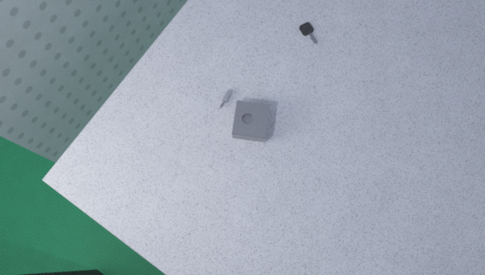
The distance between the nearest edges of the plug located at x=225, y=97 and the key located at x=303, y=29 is 176 mm.
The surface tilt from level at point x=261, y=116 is 0 deg.
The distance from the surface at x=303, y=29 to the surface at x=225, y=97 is 200 mm.
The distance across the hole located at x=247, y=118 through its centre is 20 mm.
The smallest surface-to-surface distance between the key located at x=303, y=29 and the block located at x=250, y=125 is 156 mm.
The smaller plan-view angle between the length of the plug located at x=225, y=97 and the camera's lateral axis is 62 deg.
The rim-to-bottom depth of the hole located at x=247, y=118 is 8 mm.
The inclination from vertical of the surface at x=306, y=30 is 90 deg.
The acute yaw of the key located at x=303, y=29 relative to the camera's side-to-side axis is 61 deg.
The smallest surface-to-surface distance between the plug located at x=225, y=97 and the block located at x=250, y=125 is 20 mm.
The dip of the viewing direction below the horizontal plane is 75 deg.
